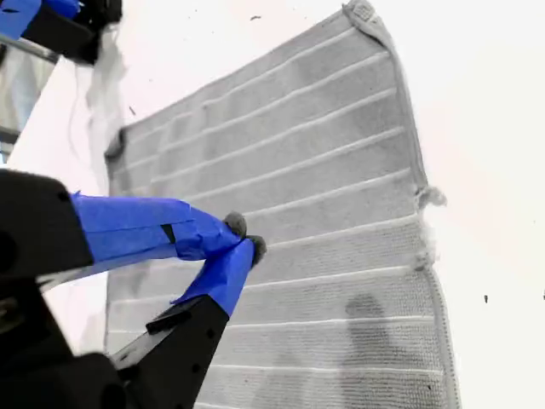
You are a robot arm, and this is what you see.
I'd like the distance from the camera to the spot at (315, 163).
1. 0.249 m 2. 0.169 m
1.
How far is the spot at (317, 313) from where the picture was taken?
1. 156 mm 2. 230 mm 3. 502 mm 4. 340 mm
2.
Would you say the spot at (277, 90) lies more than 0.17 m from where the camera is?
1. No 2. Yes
2.
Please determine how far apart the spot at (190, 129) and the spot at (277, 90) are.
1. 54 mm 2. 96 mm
2.
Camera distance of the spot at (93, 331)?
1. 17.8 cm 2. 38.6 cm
2.
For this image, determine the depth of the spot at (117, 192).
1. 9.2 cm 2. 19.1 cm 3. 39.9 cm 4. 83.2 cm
3.
